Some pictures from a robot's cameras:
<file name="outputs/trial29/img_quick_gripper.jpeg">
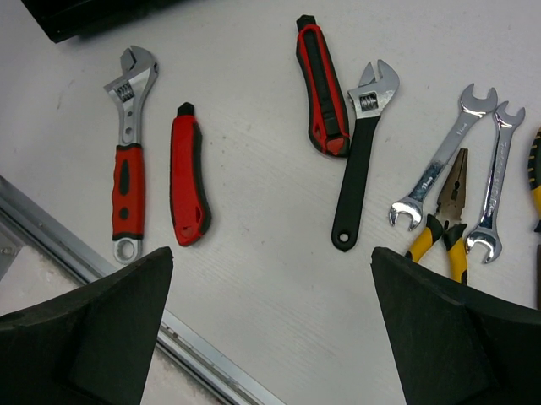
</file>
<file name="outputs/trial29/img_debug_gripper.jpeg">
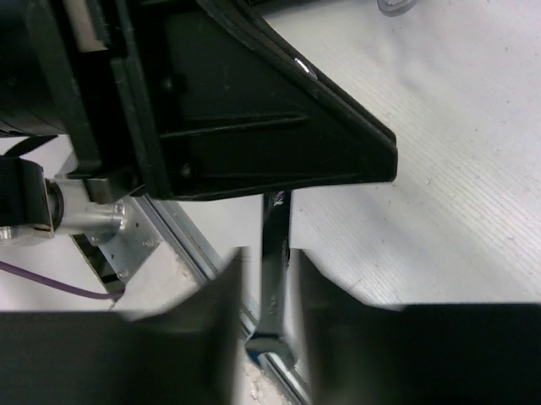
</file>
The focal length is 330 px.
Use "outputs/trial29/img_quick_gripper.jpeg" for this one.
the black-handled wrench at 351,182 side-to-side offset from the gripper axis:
right: 3.0 inches
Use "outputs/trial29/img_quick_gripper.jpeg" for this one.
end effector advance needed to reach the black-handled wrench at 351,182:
5.8 inches
